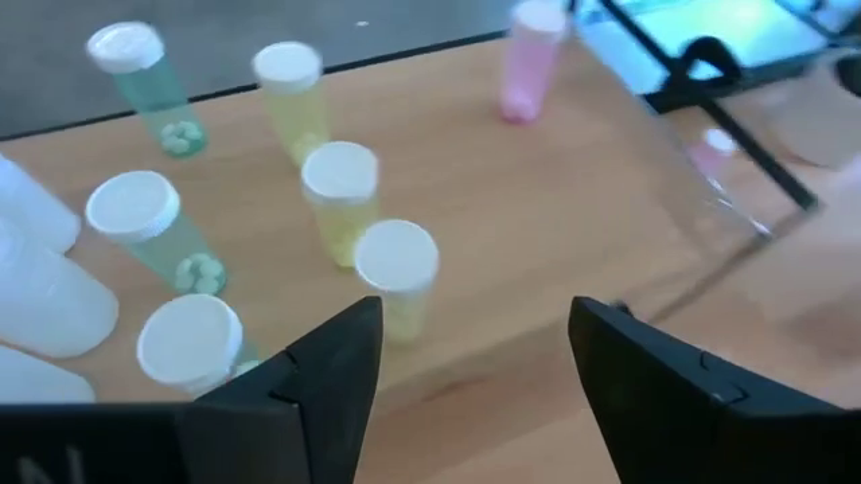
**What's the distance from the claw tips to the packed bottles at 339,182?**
about 0.076 m

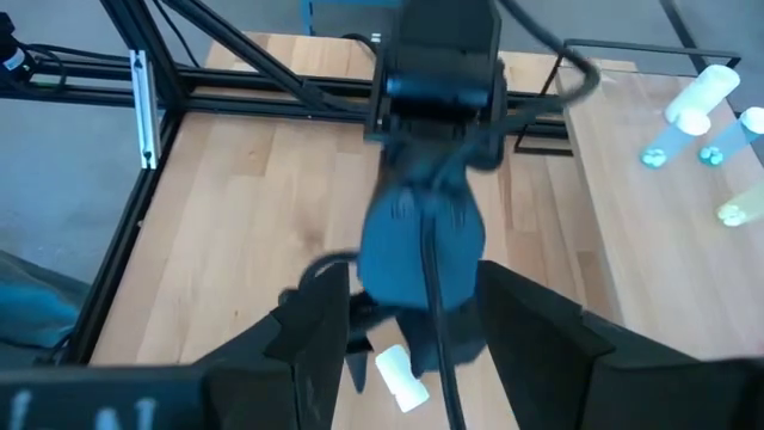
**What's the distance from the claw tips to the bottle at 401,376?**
about 0.335 m

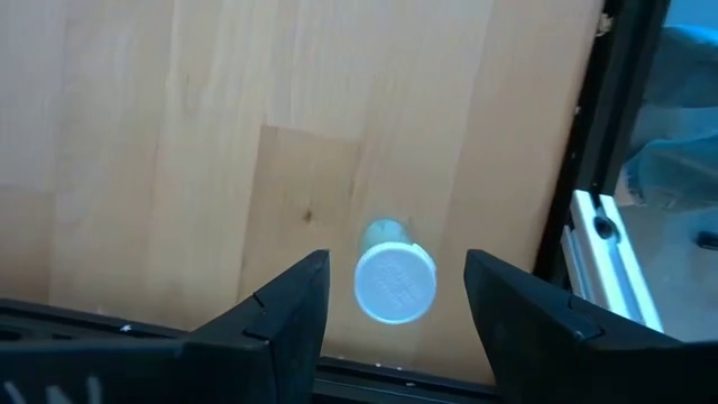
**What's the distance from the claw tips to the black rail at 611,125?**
about 0.140 m

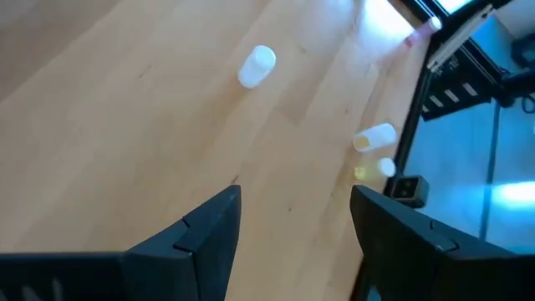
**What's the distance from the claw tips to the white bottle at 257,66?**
about 0.260 m

